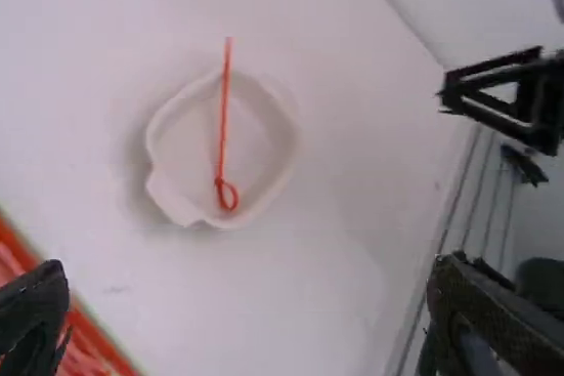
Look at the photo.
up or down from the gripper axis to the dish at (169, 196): Down.
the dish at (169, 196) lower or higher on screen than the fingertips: Higher.
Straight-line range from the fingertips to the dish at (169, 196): 28 cm.
